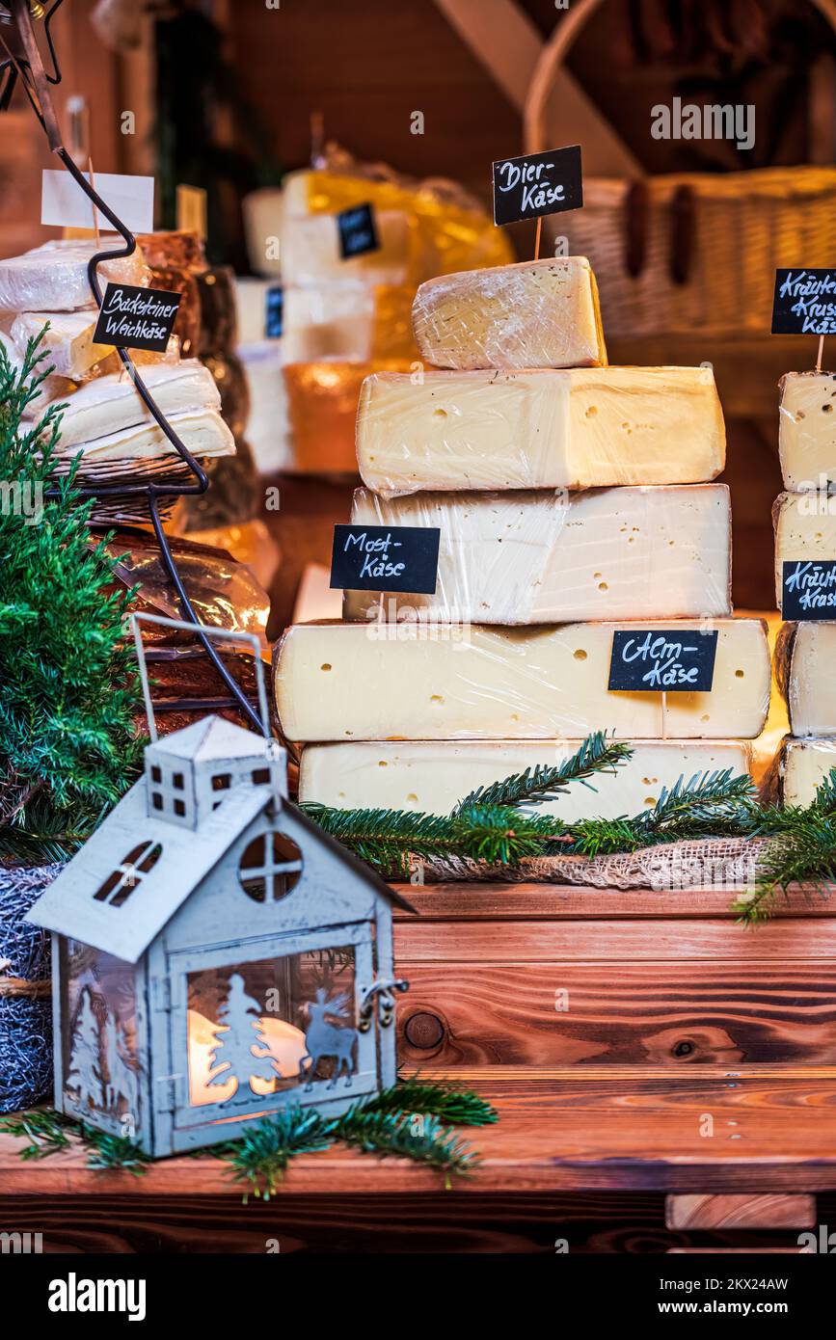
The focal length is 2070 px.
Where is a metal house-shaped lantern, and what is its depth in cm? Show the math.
Pixel: (215, 949)
Opposite edges: (215, 631), (215, 1141)
Apparent size = 1141 - 631 = 510 px
Actual size ≈ 25.8 cm
Distance from the camera = focal length * actual size / apparent size = 2070 * 25.8 / 510 = 104.7 cm
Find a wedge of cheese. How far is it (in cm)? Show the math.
Pixel: (504, 683)
Opposite edges: (275, 680), (769, 687)
Apparent size = sqrt((769 - 275)^2 + (687 - 680)^2) = 494 px
Actual size ≈ 30.5 cm
Distance from the camera = focal length * actual size / apparent size = 2070 * 30.5 / 494 = 127.8 cm
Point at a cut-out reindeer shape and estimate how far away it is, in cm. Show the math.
Pixel: (327, 1038)
Opposite edges: (326, 990), (329, 1086)
Apparent size = sqrt((329 - 326)^2 + (1086 - 990)^2) = 96 px
Actual size ≈ 5.0 cm
Distance from the camera = focal length * actual size / apparent size = 2070 * 5.0 / 96 = 107.8 cm
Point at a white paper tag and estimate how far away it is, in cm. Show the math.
Pixel: (110, 191)
Opposite edges: (40, 199), (153, 203)
Apparent size = sqrt((153 - 40)^2 + (203 - 199)^2) = 113 px
Actual size ≈ 6.9 cm
Distance from the camera = focal length * actual size / apparent size = 2070 * 6.9 / 113 = 126.4 cm
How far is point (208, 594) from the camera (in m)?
1.312
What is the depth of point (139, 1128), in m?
1.039
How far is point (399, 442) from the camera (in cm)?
127.5
